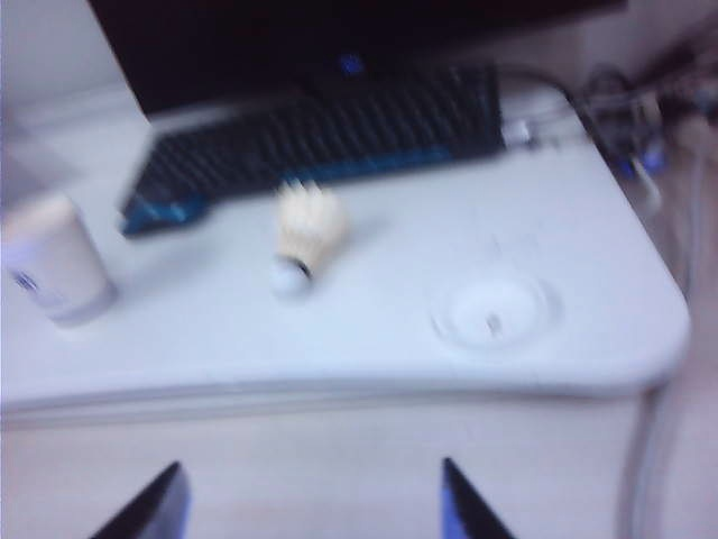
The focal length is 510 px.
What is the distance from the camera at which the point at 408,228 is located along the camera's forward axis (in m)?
0.432

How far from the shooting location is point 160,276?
47.1 cm

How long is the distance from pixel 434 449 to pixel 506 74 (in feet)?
1.568

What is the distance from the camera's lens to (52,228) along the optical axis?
0.380m

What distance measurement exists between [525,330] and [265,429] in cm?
19.5

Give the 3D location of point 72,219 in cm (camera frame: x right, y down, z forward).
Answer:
(-22.4, -3.7, 39.2)

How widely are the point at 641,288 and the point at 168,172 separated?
519 millimetres

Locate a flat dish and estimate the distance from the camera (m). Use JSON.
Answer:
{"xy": [491, 312], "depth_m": 0.319}

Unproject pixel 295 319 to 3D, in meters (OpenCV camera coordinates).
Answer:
(-0.051, 0.037, 0.369)

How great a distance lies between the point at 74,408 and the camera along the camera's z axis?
0.401 metres

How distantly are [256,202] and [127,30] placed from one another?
0.228 metres

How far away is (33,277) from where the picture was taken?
38.6cm

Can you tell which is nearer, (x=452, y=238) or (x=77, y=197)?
(x=452, y=238)

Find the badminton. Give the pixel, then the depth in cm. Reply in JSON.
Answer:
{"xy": [305, 239], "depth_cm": 39.7}

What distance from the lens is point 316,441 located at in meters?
0.346

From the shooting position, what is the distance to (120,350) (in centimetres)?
39.0

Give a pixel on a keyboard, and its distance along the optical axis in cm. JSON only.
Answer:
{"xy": [327, 140], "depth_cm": 55.9}

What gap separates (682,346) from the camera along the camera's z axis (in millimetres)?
276

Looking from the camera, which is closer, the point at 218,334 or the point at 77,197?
the point at 218,334

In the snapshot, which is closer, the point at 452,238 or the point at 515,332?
the point at 515,332
